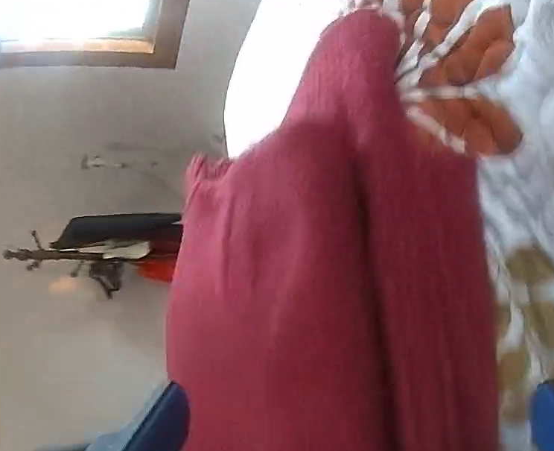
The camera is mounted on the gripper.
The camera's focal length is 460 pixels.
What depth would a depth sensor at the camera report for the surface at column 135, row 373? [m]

Approximately 2.52 m.

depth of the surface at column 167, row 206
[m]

Approximately 2.88 m.

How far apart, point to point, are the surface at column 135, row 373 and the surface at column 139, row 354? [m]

Approximately 0.12 m.

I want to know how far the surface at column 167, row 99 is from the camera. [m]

Approximately 2.56 m.

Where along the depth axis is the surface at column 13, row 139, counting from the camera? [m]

Approximately 2.55 m.

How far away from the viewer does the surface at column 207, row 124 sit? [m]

Approximately 2.81 m.

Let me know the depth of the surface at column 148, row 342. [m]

Approximately 2.60 m.

